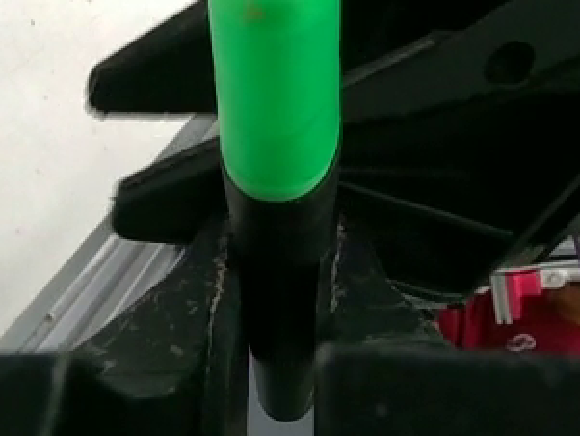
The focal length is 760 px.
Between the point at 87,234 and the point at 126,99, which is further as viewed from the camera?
the point at 87,234

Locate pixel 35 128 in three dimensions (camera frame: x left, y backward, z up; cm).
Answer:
(11.3, -34.0, 4.0)

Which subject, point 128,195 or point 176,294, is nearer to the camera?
point 176,294

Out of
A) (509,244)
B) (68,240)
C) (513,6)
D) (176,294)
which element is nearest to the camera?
(176,294)

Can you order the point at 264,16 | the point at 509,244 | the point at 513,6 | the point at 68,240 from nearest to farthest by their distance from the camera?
the point at 264,16
the point at 513,6
the point at 509,244
the point at 68,240

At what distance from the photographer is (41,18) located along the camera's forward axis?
343 mm

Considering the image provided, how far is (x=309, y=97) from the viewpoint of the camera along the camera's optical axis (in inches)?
3.38

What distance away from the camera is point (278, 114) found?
8.6cm

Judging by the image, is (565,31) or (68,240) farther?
(68,240)

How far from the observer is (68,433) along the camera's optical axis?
4.1cm

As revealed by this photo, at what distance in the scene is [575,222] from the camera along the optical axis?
16.0 centimetres

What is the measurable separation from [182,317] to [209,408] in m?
0.027

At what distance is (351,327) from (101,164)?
0.316 metres

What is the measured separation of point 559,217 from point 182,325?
0.099 meters

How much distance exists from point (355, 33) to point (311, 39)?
9.8 cm

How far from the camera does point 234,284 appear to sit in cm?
10.4

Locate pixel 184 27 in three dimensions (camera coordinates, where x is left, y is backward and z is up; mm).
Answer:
(22, -157, 40)

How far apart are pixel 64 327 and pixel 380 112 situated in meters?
0.271

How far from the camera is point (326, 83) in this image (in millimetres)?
87

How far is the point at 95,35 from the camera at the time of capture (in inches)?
15.03

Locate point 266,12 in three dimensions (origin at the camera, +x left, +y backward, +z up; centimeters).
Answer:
(0.2, -7.5, 2.1)

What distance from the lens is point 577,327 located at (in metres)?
1.895

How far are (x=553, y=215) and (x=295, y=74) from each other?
0.096m
